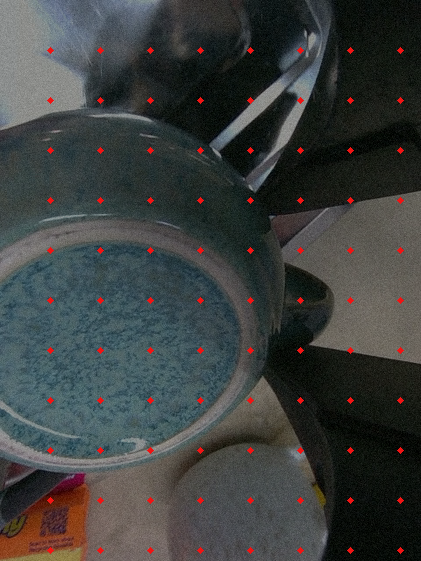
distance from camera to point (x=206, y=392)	4 in
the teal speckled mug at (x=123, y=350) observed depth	3 in
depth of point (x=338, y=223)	7 in
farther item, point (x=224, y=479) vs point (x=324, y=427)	point (x=224, y=479)
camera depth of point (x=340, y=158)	3 in
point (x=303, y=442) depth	3 in
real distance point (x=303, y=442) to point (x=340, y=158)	3 in
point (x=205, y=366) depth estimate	3 in
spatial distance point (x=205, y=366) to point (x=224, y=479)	6 in
